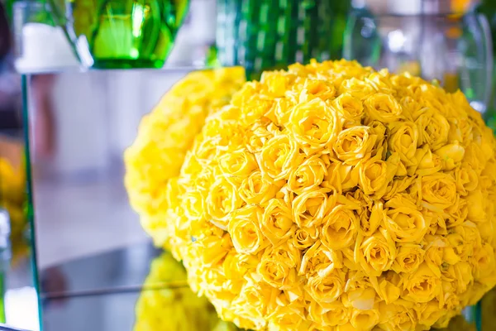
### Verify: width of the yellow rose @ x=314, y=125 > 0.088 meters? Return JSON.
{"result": false}

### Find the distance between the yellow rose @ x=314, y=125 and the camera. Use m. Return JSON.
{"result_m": 0.803}

